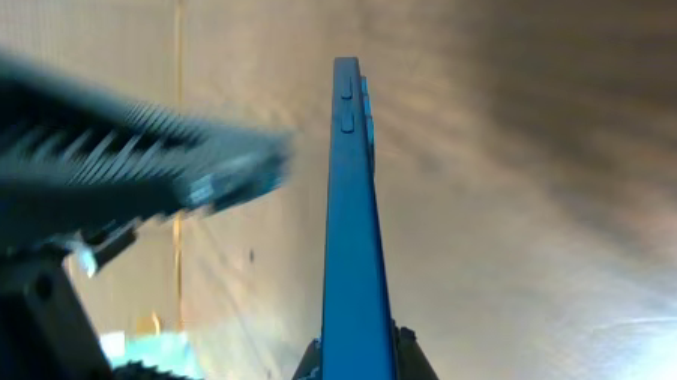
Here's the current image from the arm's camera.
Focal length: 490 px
Estimate the distance between the camera and the surface at <150, 296>. No need to be exact.
Answer:
90 centimeters
Camera distance of the surface at <544, 334>? No need to be exact.
Answer:
19 centimeters
Compute the depth of the surface at <343, 38> in camera coordinates. No need to be exact.
Answer:
32 centimeters
Depth estimate for the surface at <209, 307>, please. No need to be exact.
Answer:
71 centimeters
Is the gap between the camera and the surface at <149, 165> smaller than 5 centimeters? Reply YES or NO.
Answer:
NO
Quick one: depth of the surface at <53, 15>? No need to be exact.
Answer:
75 centimeters
dist the surface at <53, 15> to the surface at <149, 165>? No need to be exact.
Answer:
82 centimeters
